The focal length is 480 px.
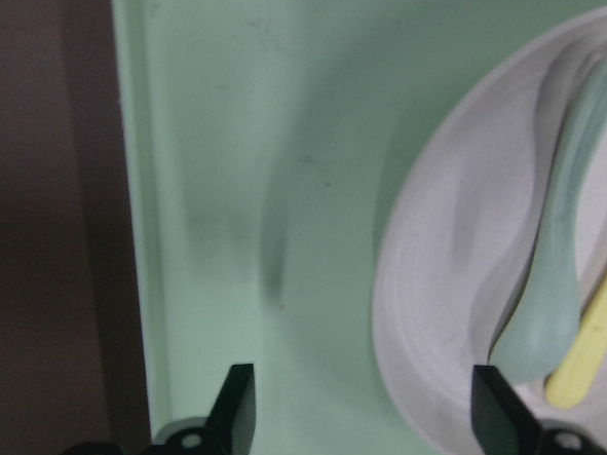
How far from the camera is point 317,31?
0.16m

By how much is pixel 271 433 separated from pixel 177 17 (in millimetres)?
168

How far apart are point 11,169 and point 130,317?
63 mm

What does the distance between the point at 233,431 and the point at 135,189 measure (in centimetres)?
8.9

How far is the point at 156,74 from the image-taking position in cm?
15.2

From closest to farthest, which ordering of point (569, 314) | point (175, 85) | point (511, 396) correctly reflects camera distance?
point (511, 396), point (175, 85), point (569, 314)

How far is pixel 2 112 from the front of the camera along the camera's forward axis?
0.15 m

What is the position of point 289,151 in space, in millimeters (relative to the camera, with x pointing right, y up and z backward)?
(-5, 27, -170)

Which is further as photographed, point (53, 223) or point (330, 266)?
point (330, 266)

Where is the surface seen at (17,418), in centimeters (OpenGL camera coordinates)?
(-10.6, -7.1, -18.0)

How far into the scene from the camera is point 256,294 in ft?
0.61

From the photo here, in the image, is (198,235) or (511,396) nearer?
(511,396)

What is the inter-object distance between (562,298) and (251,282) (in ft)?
0.44

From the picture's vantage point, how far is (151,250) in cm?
17.1

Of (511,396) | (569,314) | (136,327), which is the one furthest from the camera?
(569,314)

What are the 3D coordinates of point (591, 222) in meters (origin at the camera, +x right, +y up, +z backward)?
(0.124, 0.002, -0.202)

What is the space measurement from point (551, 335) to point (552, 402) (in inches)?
1.65

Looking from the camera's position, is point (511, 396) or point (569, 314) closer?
point (511, 396)

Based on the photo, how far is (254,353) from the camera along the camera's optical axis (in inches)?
7.68

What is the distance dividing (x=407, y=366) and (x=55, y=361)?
0.14 m

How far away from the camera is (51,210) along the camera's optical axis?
6.25 inches

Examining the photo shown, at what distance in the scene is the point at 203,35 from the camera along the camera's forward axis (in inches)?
5.98

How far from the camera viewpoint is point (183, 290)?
0.586ft
